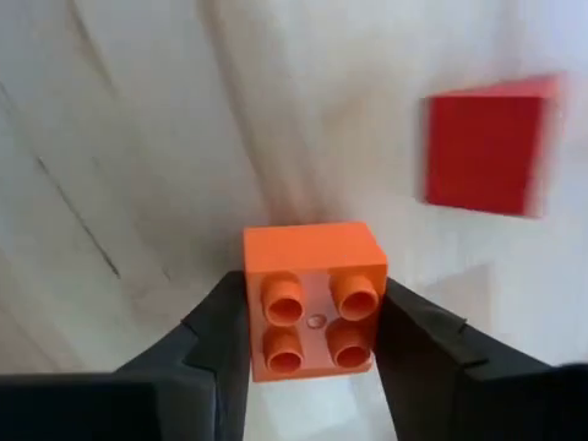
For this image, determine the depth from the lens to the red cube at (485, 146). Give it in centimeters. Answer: 10.8 cm.
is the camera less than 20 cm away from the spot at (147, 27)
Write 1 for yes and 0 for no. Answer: 1
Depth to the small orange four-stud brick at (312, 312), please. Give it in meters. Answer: 0.091 m.
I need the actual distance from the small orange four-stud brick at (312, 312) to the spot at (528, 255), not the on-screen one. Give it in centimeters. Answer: 9.8 cm.
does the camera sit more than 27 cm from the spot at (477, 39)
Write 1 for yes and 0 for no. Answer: 0
